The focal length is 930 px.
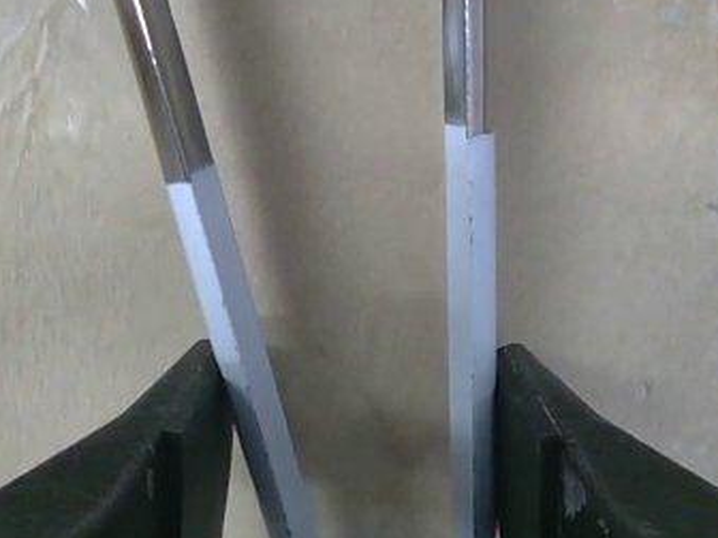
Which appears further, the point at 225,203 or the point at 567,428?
the point at 225,203

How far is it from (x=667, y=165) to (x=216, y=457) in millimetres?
83

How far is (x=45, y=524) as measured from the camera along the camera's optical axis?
78 mm

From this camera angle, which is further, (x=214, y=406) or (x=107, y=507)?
(x=214, y=406)

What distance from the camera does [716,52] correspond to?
0.141 metres

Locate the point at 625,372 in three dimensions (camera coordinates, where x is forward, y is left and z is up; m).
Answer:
(0.153, -0.044, -0.017)

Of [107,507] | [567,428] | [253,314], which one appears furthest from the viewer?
[253,314]

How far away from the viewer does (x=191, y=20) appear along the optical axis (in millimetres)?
144

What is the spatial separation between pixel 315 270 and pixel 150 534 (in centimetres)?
6.7

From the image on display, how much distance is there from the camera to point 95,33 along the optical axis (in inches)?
5.73

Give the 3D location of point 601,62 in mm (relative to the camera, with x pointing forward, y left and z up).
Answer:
(142, -38, 32)

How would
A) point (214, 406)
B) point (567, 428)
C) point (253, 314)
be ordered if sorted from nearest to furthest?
point (567, 428)
point (214, 406)
point (253, 314)

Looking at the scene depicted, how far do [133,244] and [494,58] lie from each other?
0.215ft

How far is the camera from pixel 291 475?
153 mm

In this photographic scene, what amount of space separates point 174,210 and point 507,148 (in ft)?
0.174

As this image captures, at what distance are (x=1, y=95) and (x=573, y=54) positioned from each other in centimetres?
9.1

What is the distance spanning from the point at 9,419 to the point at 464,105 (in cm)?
9.4

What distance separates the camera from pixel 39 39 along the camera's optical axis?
146 mm

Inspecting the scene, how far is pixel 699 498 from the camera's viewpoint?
8.5 centimetres

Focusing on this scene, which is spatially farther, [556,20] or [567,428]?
[556,20]

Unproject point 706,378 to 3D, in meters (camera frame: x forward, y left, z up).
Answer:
(0.153, -0.058, -0.018)

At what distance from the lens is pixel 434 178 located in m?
0.148

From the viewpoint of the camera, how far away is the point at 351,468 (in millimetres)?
159
